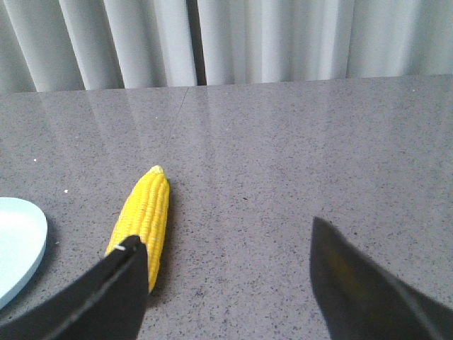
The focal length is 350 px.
Q1. Report the depth value at the corn.
A1. Approx. 335 millimeters

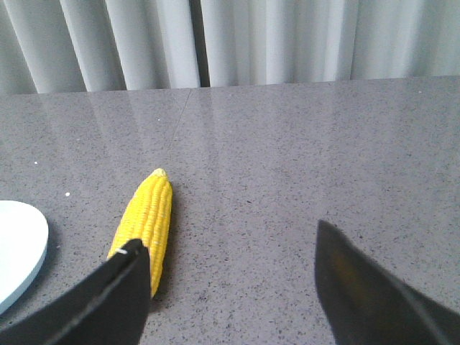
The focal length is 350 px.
Q2. Report the depth value at the corn.
A2. Approx. 334 millimeters

